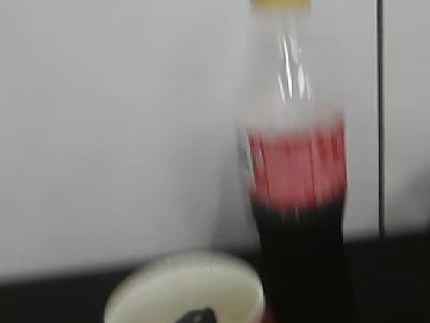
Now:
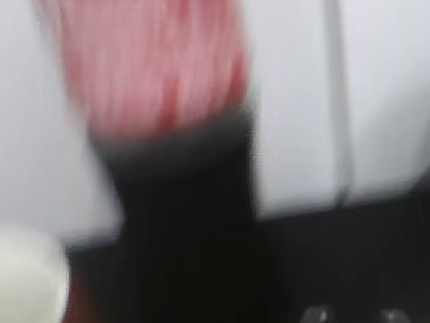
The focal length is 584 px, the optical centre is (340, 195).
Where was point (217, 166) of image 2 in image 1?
[330, 228]
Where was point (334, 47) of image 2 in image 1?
[381, 142]
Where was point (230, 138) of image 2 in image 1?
[335, 213]
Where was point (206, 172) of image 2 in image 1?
[325, 231]
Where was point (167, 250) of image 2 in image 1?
[298, 272]
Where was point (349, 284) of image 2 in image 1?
[391, 292]
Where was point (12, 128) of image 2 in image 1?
[181, 190]
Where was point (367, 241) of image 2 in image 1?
[400, 264]
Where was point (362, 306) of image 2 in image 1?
[400, 305]
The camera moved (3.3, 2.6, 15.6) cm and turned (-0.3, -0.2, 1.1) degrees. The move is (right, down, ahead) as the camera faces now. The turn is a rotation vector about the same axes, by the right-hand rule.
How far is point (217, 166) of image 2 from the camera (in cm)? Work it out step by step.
In image 1: (330, 228)
Lens distortion: small
Corrected for the turn = (330, 228) rotated by (0.3, 0.2, -1.1) degrees = (333, 225)
Disparity in x = 333 - 217 = 116 px
Pixels from centre = 333 - 340 = -7 px
Depth = (focal length * move right - pixels from centre * move ahead) / disparity = (584 * 3.3 - (-7) * 15.6) / 116 = (1927.2 - (-109.2)) / 116 = 2036.4 / 116 = 17.6 cm
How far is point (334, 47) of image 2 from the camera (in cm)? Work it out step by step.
In image 1: (381, 142)
Lens distortion: small
Corrected for the turn = (381, 142) rotated by (0.3, 0.2, -1.1) degrees = (382, 138)
Disparity in y = 138 - 47 = 91 px
Pixels from centre = 138 - 195 = -57 px
Depth = (focal length * move down - pixels from centre * move ahead) / disparity = (584 * 2.6 - (-57) * 15.6) / 91 = (1518.4 - (-889.2)) / 91 = 2407.6 / 91 = 26.5 cm
